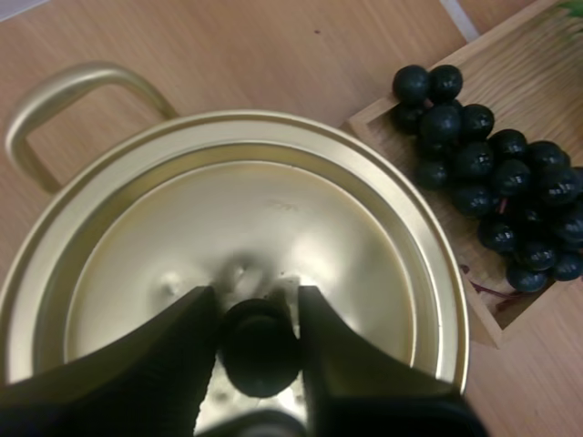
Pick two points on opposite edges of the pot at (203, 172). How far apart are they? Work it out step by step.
Real span ≈ 15.0 cm
Edges: (36, 223), (440, 228)
Span in pixels = √((440 − 36)² + (228 − 223)²) = 404 px
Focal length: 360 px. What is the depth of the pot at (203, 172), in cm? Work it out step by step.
Depth = focal length × real span / span in pixels = 360 × 15.0 / 404 = 13.4 cm
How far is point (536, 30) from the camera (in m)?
0.252
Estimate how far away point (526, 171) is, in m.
0.185
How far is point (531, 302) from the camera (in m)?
0.214
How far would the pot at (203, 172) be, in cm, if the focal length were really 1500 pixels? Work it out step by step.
Depth = focal length × real span / span in pixels = 1500 × 15.0 / 404 = 55.7 cm
